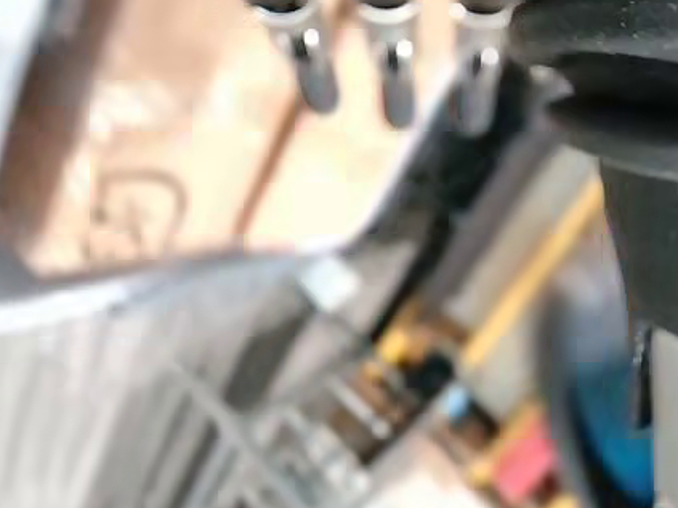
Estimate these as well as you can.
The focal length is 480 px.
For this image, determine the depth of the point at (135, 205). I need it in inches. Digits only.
12.2
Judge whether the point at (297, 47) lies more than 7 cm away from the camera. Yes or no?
yes
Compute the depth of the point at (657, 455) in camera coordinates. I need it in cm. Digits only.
12.1
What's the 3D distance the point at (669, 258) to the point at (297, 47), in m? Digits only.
0.128
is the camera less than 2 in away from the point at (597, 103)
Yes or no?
no
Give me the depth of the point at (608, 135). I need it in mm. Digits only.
67
